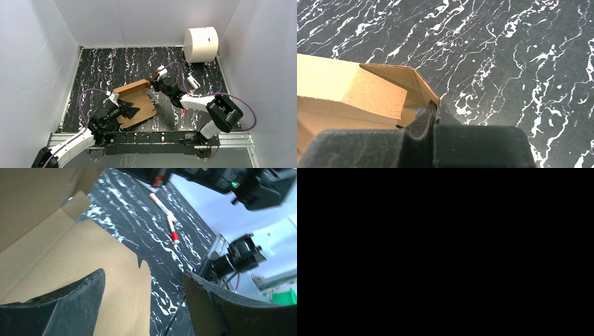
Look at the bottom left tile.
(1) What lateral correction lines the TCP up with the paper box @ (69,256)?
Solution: Left 4.6 inches
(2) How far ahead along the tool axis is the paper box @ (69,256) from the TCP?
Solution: 2.7 inches
